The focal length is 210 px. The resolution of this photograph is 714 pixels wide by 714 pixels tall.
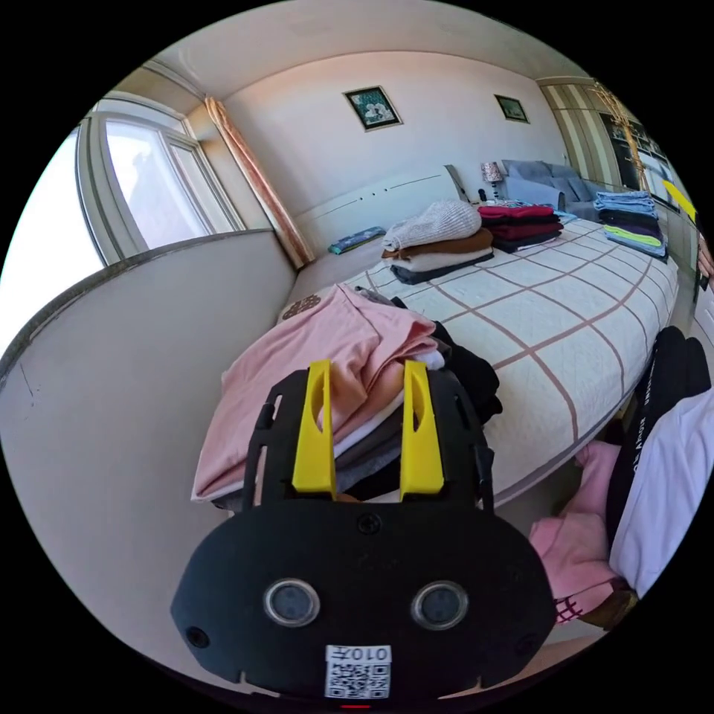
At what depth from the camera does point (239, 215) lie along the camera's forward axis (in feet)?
6.12

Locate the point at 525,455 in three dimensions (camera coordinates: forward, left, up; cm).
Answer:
(27.5, -29.0, -15.7)

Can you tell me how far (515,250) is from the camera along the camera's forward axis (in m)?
0.79

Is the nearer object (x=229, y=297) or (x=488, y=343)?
(x=488, y=343)

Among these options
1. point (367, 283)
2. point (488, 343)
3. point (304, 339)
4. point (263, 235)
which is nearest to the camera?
point (304, 339)

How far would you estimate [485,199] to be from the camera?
90.29 inches

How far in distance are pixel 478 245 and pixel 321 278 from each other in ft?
4.12

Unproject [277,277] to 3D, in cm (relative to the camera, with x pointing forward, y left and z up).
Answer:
(171.2, 72.6, 78.3)

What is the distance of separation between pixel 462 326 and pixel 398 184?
112.04 inches

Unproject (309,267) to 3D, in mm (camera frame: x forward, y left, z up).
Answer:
(2327, 596, 1173)

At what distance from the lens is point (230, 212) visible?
1764 millimetres

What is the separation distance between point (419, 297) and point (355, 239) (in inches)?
77.15

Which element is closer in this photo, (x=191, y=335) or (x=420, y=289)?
(x=191, y=335)

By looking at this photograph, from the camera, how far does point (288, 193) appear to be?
2106mm

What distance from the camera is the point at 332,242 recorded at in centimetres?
255.4

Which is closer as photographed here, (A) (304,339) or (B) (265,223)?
(A) (304,339)

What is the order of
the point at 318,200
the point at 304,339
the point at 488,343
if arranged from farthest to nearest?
1. the point at 318,200
2. the point at 488,343
3. the point at 304,339

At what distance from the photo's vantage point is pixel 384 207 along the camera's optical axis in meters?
2.37

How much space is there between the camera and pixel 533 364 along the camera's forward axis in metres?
0.38

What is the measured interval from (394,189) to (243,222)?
78.93 inches

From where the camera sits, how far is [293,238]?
213.4 centimetres

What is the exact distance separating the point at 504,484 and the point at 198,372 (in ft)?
2.75

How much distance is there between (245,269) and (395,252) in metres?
0.95
